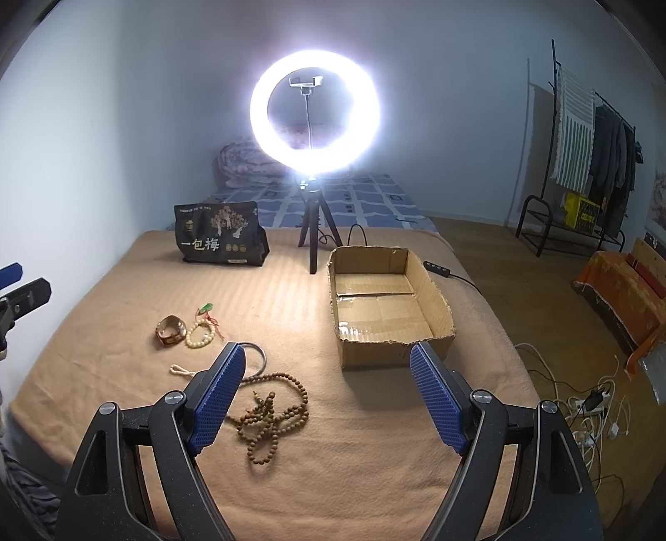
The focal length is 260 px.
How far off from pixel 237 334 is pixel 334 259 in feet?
0.794

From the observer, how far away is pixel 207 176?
1.130m

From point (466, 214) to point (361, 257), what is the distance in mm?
1702

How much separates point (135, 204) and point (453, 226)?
1.871 m

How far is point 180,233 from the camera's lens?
21.85 inches

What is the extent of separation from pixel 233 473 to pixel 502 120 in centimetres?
228.4

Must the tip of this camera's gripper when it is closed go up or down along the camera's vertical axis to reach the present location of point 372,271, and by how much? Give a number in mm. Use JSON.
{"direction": "up", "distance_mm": 47}

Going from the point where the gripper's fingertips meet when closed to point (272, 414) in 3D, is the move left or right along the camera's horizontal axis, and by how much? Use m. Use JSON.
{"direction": "left", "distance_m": 0.067}

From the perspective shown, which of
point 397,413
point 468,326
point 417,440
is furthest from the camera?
point 468,326

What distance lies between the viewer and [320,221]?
2.738 feet

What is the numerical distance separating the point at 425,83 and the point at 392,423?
6.189 ft

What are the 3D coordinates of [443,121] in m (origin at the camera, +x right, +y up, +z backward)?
(0.804, 1.082, -1.420)

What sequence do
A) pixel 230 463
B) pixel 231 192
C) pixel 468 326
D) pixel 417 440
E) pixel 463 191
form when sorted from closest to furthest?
pixel 230 463
pixel 417 440
pixel 468 326
pixel 231 192
pixel 463 191

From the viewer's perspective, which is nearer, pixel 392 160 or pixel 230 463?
pixel 230 463

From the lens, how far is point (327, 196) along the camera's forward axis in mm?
1083

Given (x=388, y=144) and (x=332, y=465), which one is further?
(x=388, y=144)

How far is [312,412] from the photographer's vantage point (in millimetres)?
286

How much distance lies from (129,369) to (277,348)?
10.28 inches

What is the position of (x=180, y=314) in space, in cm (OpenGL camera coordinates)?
(-27.9, -7.2, -42.6)

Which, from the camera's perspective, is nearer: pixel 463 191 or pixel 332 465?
pixel 332 465

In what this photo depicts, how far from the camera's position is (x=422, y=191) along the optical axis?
1.726 m

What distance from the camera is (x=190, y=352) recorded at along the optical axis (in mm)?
353

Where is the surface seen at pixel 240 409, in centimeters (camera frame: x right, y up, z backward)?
(-11.2, -17.0, -28.4)

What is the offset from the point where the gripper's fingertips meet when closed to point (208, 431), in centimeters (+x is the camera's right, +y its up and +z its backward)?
(-4.3, -1.7, 5.9)

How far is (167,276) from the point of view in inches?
20.73

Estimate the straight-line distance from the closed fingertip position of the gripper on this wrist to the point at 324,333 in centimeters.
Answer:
27.8

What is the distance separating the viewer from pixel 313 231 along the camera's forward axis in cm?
54.8
